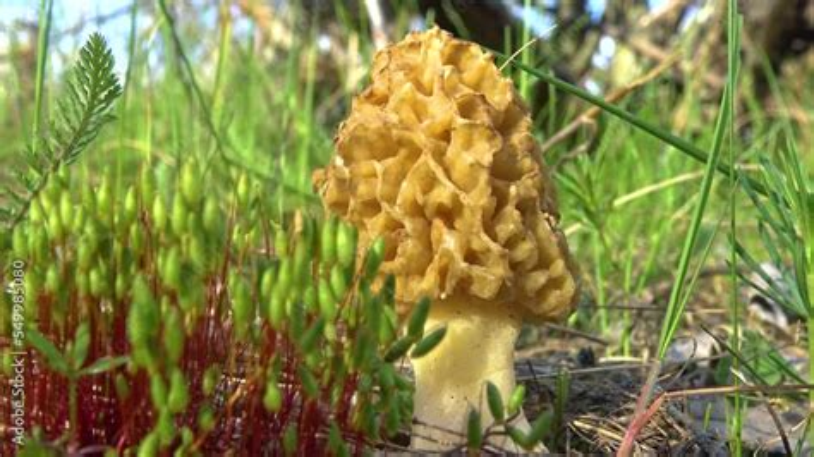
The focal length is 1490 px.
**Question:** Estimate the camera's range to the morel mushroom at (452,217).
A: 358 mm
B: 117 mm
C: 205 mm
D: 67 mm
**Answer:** C

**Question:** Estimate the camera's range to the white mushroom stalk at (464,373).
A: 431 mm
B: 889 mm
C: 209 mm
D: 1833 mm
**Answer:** C

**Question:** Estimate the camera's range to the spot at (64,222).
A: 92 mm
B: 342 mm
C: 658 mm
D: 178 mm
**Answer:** D

